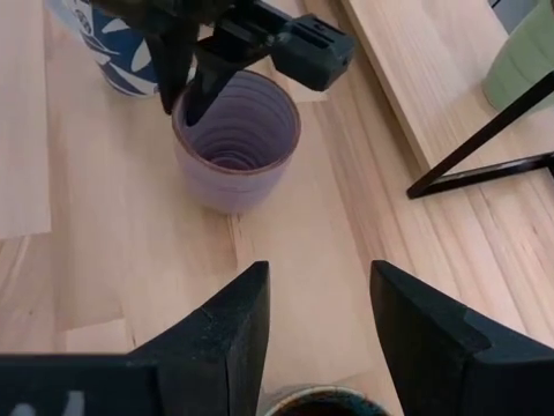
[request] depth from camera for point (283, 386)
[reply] 287 mm.
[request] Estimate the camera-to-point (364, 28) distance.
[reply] 399 mm.
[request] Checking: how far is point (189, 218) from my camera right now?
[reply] 325 mm.
